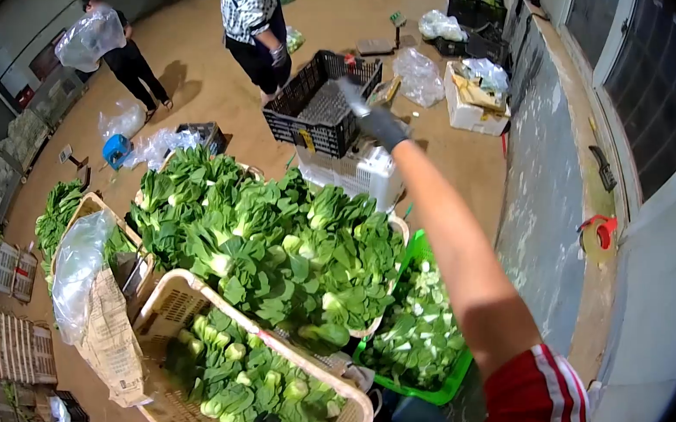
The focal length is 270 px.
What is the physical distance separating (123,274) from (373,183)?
120.6 cm

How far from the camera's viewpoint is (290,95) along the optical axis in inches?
50.82

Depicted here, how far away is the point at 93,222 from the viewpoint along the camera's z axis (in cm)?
58.8

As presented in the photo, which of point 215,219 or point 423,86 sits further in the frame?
point 423,86

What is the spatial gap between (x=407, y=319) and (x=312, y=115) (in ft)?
3.768

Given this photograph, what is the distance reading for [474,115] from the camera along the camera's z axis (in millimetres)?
1726

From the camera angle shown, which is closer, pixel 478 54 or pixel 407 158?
pixel 407 158

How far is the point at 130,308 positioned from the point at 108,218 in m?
0.319

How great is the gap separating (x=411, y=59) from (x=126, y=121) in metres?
2.817

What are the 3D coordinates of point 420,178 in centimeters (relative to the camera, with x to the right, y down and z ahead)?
(11.2, -4.3, 34.7)

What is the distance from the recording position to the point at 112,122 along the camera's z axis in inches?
75.46

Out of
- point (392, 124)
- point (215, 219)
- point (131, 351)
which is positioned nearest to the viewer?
point (392, 124)

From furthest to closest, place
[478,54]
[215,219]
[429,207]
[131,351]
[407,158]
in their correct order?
[478,54]
[215,219]
[131,351]
[407,158]
[429,207]

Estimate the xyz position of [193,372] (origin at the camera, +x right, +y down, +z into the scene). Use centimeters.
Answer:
(-45.0, 53.2, 65.2)

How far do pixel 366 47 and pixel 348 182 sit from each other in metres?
1.805

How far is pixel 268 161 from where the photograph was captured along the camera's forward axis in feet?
6.212

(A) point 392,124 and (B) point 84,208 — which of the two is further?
(B) point 84,208

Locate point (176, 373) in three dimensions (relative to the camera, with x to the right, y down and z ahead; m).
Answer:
(-0.534, 0.566, 0.660)

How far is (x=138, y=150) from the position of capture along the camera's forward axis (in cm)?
202.3

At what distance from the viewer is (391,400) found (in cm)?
95.3

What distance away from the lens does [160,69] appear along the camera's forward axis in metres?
2.862

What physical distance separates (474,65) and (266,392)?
2477 millimetres

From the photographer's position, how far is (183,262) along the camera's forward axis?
2.272 ft
